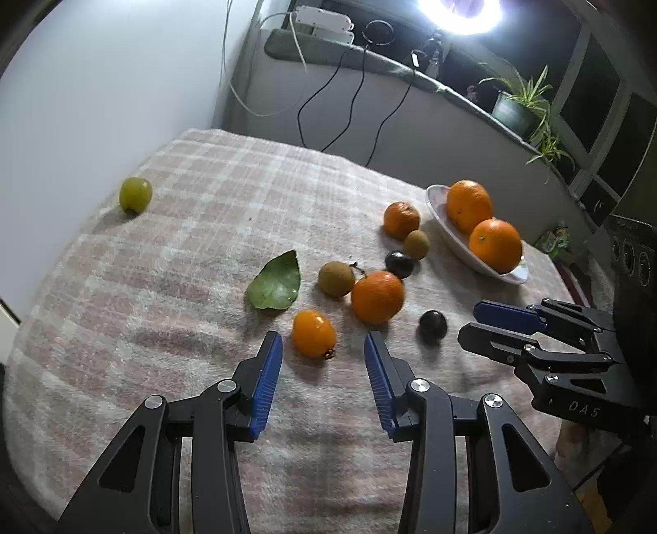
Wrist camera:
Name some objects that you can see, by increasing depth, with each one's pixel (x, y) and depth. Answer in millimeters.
green grape: [136, 193]; 164 mm
green leaf: [277, 285]; 169 mm
dark purple grape: [433, 327]; 170 mm
dark purple grape: [400, 264]; 204 mm
white plate: [435, 195]; 306 mm

